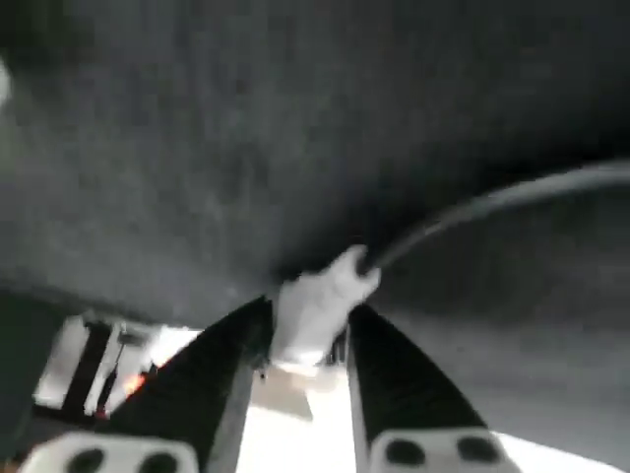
does the point at (208, 257) exceed 90 mm in distance from the camera
Format: JSON -> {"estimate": true}
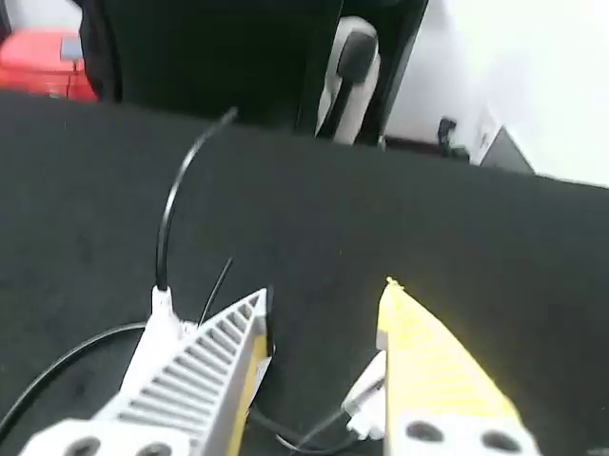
does the point at (290, 379) exceed 100 mm in distance from the camera
Format: JSON -> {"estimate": true}
